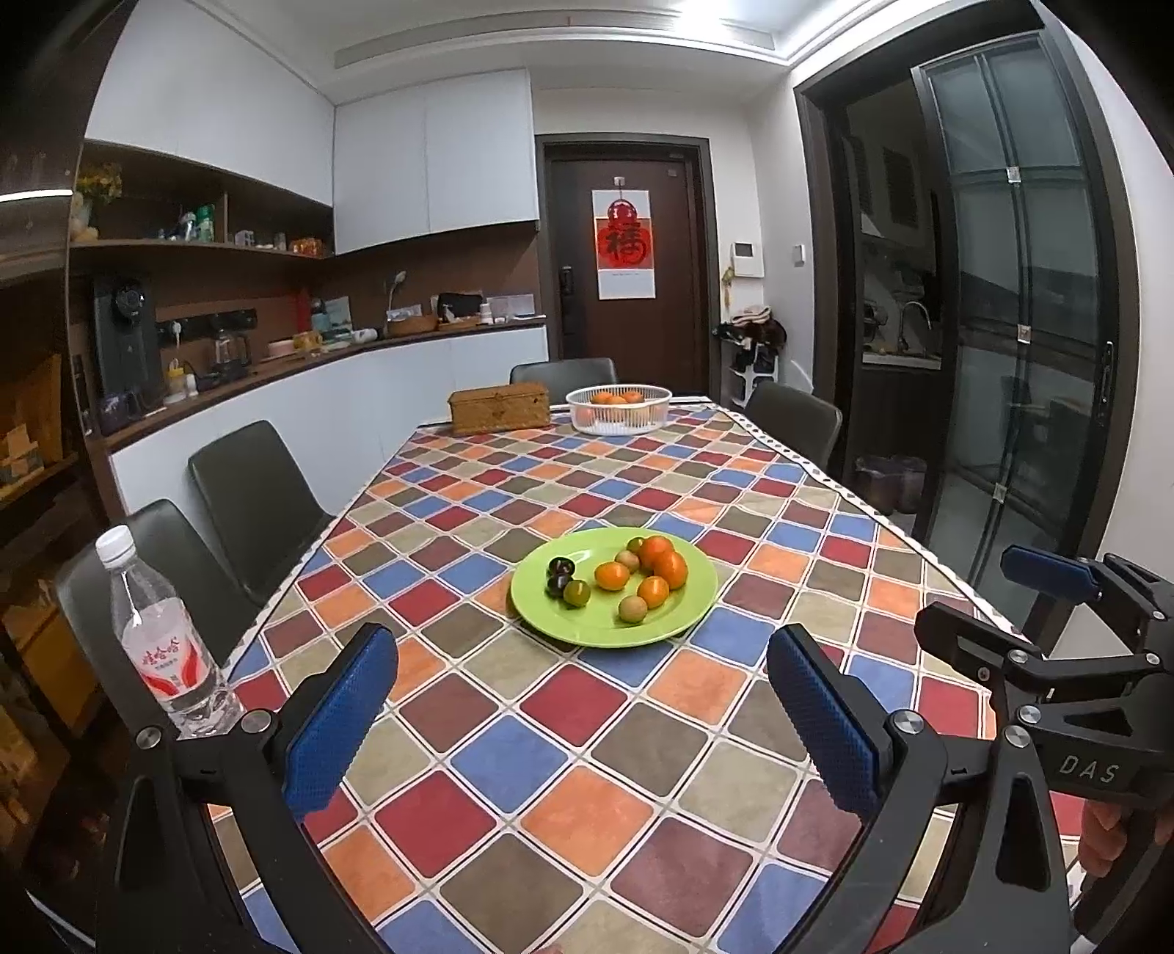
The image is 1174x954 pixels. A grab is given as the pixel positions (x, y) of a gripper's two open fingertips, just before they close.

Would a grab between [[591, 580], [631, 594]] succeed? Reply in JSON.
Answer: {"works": true}

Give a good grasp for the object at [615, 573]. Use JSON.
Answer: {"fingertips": [[591, 581], [633, 591]]}

